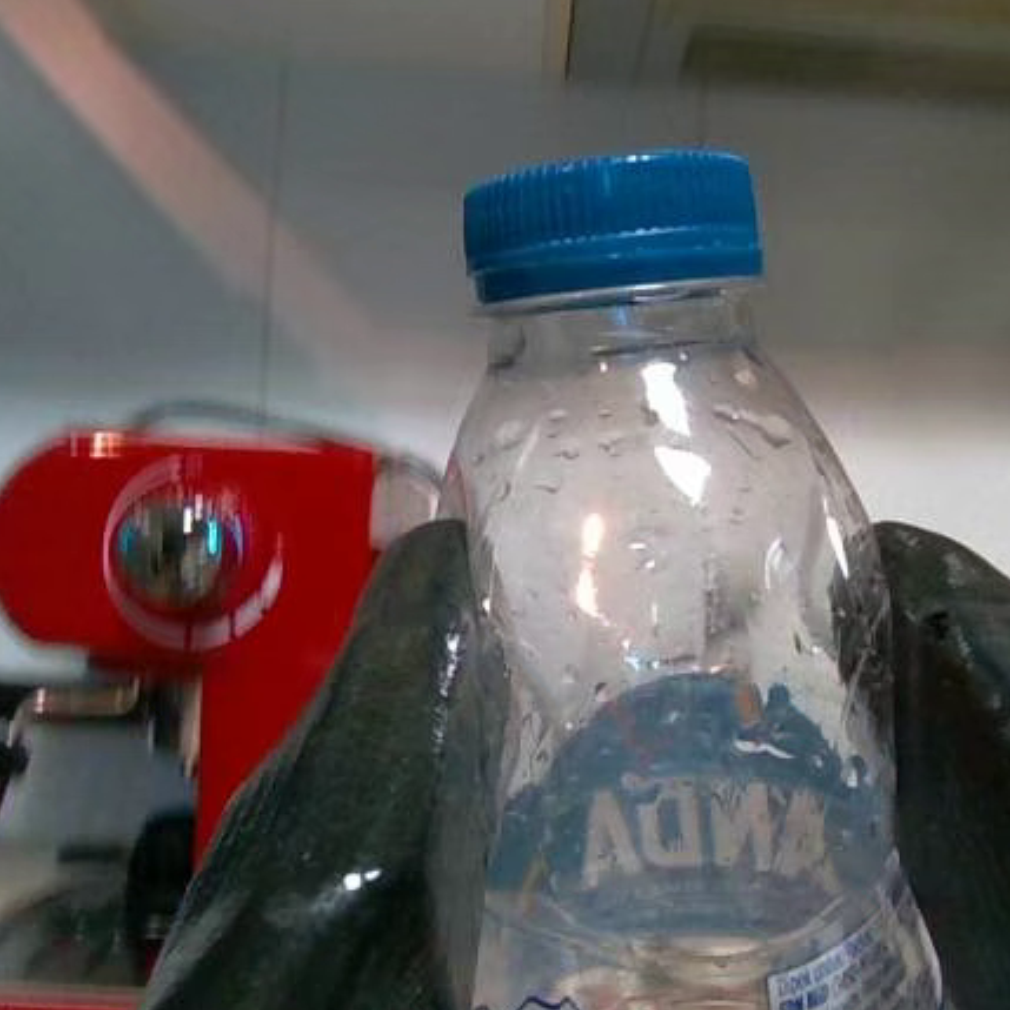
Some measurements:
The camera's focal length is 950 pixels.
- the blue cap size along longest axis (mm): 26
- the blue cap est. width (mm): 10
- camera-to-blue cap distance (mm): 78
